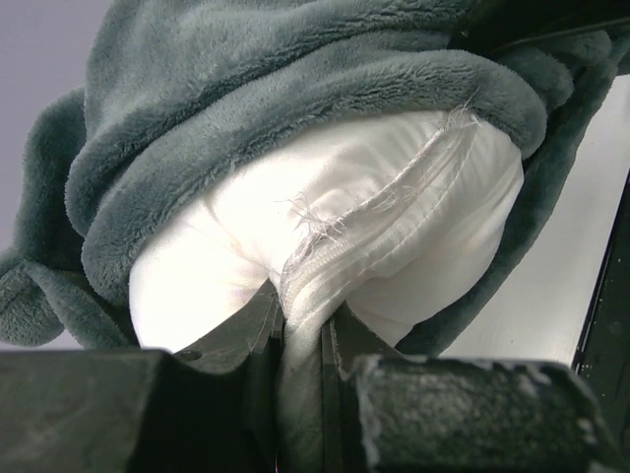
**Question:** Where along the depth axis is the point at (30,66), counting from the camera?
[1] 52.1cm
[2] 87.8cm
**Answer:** 1

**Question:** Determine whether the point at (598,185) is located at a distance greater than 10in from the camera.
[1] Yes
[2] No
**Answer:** 1

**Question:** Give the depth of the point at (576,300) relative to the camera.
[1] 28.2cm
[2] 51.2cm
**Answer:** 2

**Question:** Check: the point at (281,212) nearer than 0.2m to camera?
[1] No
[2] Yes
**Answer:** 2

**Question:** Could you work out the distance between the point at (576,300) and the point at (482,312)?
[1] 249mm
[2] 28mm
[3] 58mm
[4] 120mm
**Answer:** 4

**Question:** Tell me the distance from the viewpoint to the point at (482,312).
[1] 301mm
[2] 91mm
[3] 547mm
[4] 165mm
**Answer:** 3

